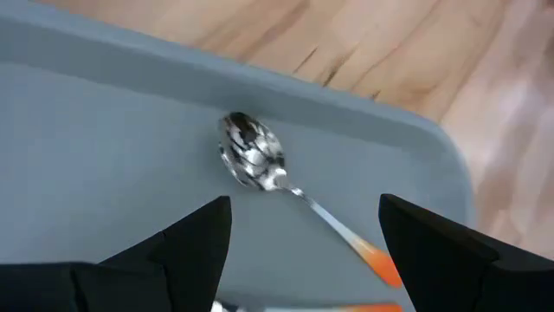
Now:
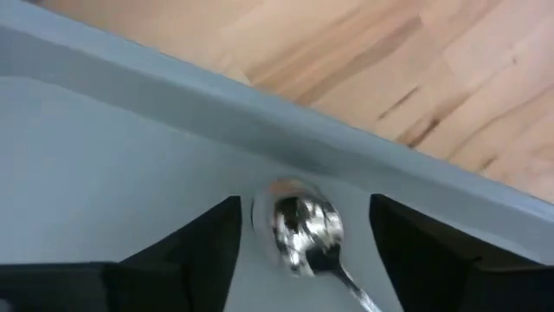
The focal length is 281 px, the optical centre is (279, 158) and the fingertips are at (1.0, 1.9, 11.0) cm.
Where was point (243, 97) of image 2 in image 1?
[197, 59]
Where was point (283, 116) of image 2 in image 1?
[228, 69]
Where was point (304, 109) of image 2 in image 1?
[242, 62]
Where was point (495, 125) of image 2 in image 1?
[374, 69]
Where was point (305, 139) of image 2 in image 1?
[247, 85]
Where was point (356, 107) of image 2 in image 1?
[275, 65]
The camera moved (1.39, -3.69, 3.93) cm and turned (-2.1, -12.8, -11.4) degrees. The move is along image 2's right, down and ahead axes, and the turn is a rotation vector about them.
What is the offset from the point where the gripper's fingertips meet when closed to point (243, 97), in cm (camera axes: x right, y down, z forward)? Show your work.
Same point in image 1: (197, 59)
Lens distortion: small
Without the rotation = (197, 59) rotated by (2.1, 12.8, 11.4) degrees = (282, 43)
Disparity in y = 43 - 97 = -54 px
Pixels from centre = 43 - 158 = -115 px
Depth = (focal length * move down - pixels from centre * move ahead) / disparity = (281 * (-3.69) - (-115) * 3.93) / (-54) = (-1036.89 - (-451.95)) / (-54) = -584.94 / (-54) = 10.8 cm
Right of the camera = (x - centre x) * depth / focal length = (243 - 279) * 10.8 / 281 = -1.4 cm
Down from the camera = (y - centre y) * depth / focal length = (97 - 158) * 10.8 / 281 = -2.3 cm
From the fingertips = (right, down, depth) - fingertips = (-1.4, -2.3, 10.8) - (1.0, 1.9, 11.0) = (-2.4, -4.2, -0.2) cm
Would closing now pinch that exact spot? no
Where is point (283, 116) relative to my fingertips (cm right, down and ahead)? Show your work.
Same point in image 1: (228, 69)
Lens distortion: small
Without the rotation = (228, 69) rotated by (2.1, 12.8, 11.4) degrees = (310, 56)
Disparity in y = 56 - 116 = -60 px
Pixels from centre = 56 - 158 = -102 px
Depth = (focal length * move down - pixels from centre * move ahead) / disparity = (281 * (-3.69) - (-102) * 3.93) / (-60) = (-1036.89 - (-400.86)) / (-60) = -636.03 / (-60) = 10.6 cm
Right of the camera = (x - centre x) * depth / focal length = (283 - 279) * 10.6 / 281 = 0.2 cm
Down from the camera = (y - centre y) * depth / focal length = (116 - 158) * 10.6 / 281 = -1.6 cm
From the fingertips = (right, down, depth) - fingertips = (0.2, -1.6, 10.6) - (1.0, 1.9, 11.0) = (-0.8, -3.5, -0.4) cm
Would closing now pinch that exact spot? no
